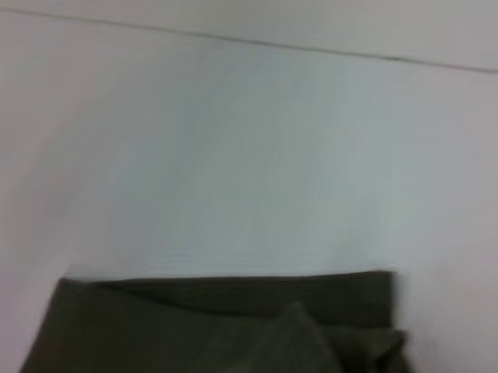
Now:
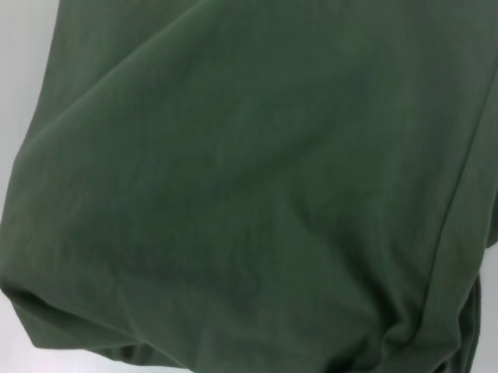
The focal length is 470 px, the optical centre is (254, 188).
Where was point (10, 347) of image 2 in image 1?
out of view
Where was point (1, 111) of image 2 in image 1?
out of view
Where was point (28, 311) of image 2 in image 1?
out of view
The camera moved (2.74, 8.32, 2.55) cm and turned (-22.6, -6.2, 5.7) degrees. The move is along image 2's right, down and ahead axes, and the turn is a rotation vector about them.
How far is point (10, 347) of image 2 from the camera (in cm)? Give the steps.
Match in image 1: out of view, so can't triangulate
Depth by eye ≈ 32.6 cm
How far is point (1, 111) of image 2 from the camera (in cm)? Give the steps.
Match in image 1: out of view, so can't triangulate
Depth by eye ≈ 34.1 cm
